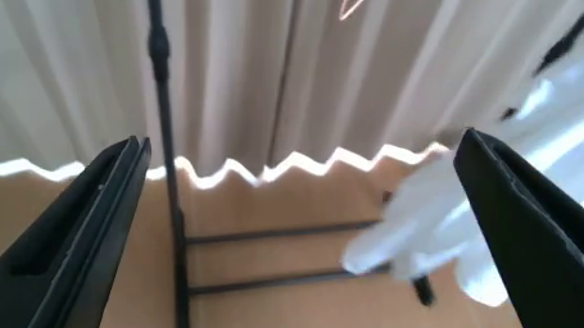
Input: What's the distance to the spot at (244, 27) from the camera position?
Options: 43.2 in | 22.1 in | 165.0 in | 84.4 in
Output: 43.2 in
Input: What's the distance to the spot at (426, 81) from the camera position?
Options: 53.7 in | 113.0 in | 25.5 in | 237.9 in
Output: 53.7 in
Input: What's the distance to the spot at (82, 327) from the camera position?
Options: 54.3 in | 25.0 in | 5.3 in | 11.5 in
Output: 5.3 in
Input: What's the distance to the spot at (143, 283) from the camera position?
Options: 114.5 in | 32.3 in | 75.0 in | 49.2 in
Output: 49.2 in
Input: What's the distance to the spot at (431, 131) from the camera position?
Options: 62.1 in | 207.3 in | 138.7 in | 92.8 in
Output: 62.1 in
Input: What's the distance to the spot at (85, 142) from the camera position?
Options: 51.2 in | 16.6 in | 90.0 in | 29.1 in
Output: 51.2 in
